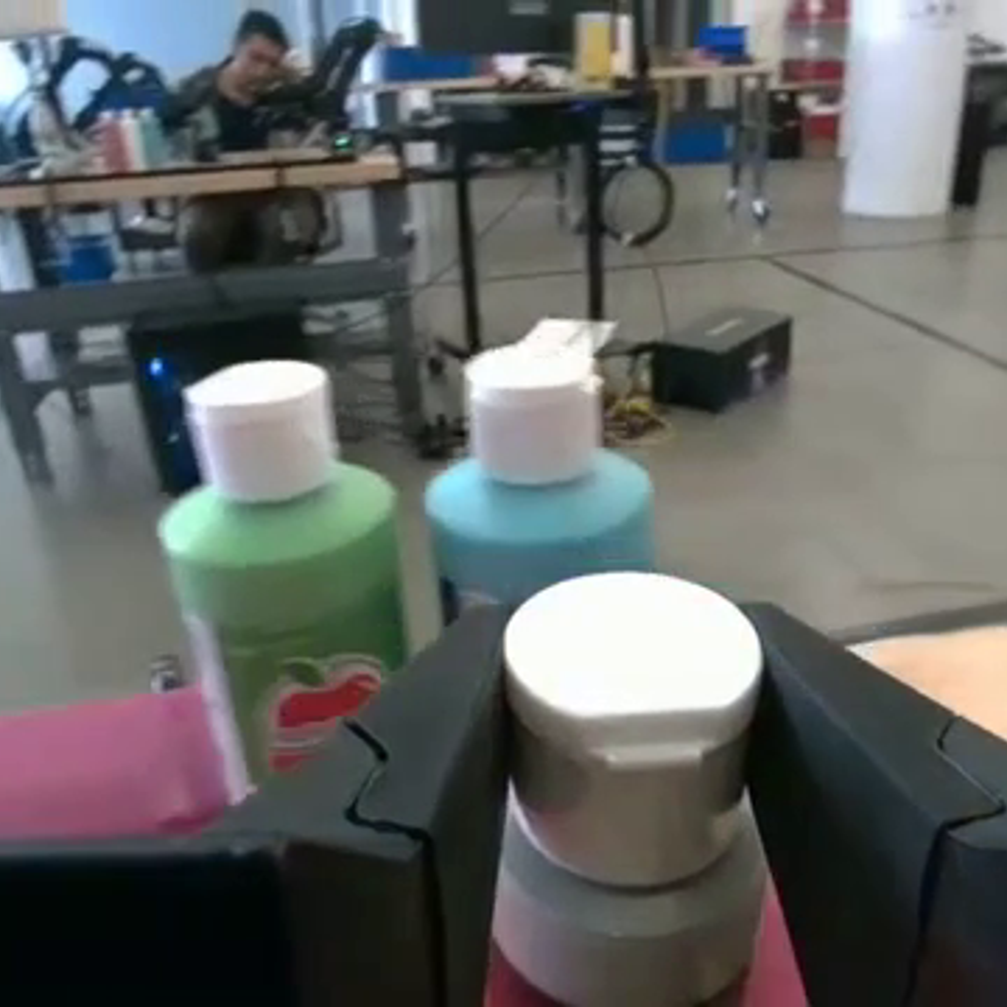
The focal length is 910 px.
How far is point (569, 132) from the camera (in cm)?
279.4
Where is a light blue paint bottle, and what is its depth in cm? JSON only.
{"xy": [538, 504], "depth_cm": 18.6}
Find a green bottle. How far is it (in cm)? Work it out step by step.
Position in the image: (275, 535)
Edge pixels: (177, 597), (395, 536)
Size in pixels = √((395 − 177)² + (597 − 536)²) = 226 px
Actual size ≈ 4.6 cm
Distance = focal length × actual size ÷ size in pixels = 910 × 4.6 ÷ 226 = 18.5 cm
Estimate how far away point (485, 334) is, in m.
3.338
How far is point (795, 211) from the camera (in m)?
5.631
